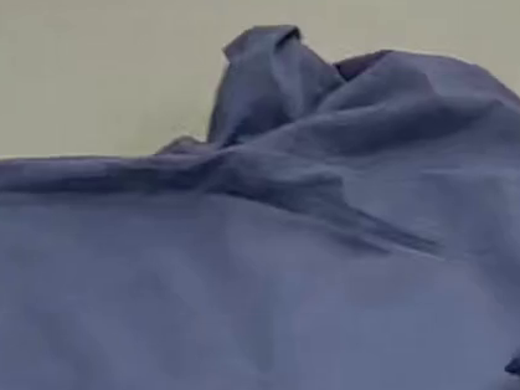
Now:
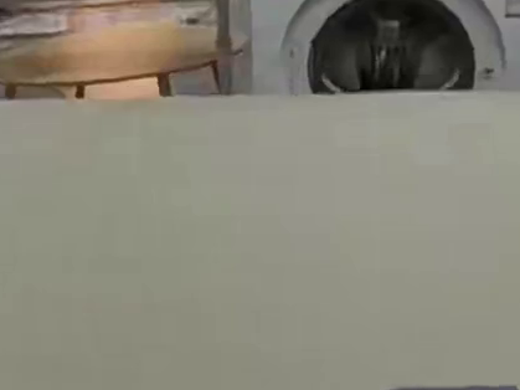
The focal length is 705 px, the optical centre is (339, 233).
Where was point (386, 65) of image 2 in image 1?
out of view
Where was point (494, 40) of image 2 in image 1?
out of view
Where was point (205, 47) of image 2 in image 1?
out of view
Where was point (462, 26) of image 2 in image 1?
out of view
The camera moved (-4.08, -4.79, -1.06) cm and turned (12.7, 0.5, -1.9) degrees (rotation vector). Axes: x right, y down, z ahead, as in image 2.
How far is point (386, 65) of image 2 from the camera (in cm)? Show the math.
In image 1: out of view, so can't triangulate
Depth by eye ≈ 146.3 cm
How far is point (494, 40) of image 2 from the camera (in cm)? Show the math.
In image 1: out of view, so can't triangulate
Depth by eye ≈ 139.4 cm
